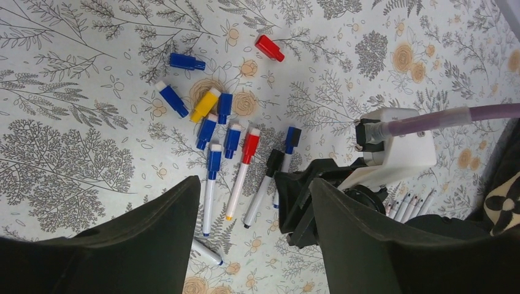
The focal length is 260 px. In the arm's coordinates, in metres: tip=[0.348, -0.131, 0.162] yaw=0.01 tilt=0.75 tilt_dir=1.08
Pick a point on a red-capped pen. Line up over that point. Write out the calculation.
Red-capped pen: at (251, 140)
Going straight down, the gripper lands at: (202, 138)
Gap right in the image ≈ 0.056 m
Gap up in the image ≈ -0.006 m
Image right, in the arm's axes = (cos(yaw), sin(yaw)) = (cos(0.01), sin(0.01)) = (1.000, 0.010)
Image up, in the arm's axes = (-sin(yaw), cos(yaw)) = (-0.010, 1.000)
Move = gap right × image right + gap up × image up = 0.056 × (1.000, 0.010) + (-0.006) × (-0.010, 1.000) = (0.056, -0.005) m
Goal = tip + move = (0.348, -0.131) + (0.056, -0.005) = (0.404, -0.136) m
Length of the move = √(0.056² + (-0.005)²) = 0.056 m
Lined up before moving (within 0.02 m)? 0.056 ≥ 0.02, so no
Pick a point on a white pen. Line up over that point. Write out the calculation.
White pen: at (215, 148)
Going straight down, the gripper lands at: (202, 138)
Gap right in the image ≈ 0.014 m
Gap up in the image ≈ -0.011 m
Image right, in the arm's axes = (cos(yaw), sin(yaw)) = (cos(0.01), sin(0.01)) = (1.000, 0.010)
Image up, in the arm's axes = (-sin(yaw), cos(yaw)) = (-0.010, 1.000)
Move = gap right × image right + gap up × image up = 0.014 × (1.000, 0.010) + (-0.011) × (-0.010, 1.000) = (0.014, -0.011) m
Goal = tip + move = (0.348, -0.131) + (0.014, -0.011) = (0.362, -0.142) m
Length of the move = √(0.014² + (-0.011)²) = 0.018 m
Lined up before moving (within 0.02 m)? 0.018 < 0.02, so yes
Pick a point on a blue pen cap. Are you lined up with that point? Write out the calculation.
Blue pen cap: at (183, 61)
Going straight down, the gripper lands at: (202, 138)
Gap right in the image ≈ -0.015 m
Gap up in the image ≈ 0.077 m
Image right, in the arm's axes = (cos(yaw), sin(yaw)) = (cos(0.01), sin(0.01)) = (1.000, 0.010)
Image up, in the arm's axes = (-sin(yaw), cos(yaw)) = (-0.010, 1.000)
Move = gap right × image right + gap up × image up = -0.015 × (1.000, 0.010) + 0.077 × (-0.010, 1.000) = (-0.016, 0.077) m
Goal = tip + move = (0.348, -0.131) + (-0.016, 0.077) = (0.332, -0.054) m
Length of the move = √((-0.016)² + 0.077²) = 0.079 m
Lined up (within 0.02 m)? 0.079 ≥ 0.02, so no
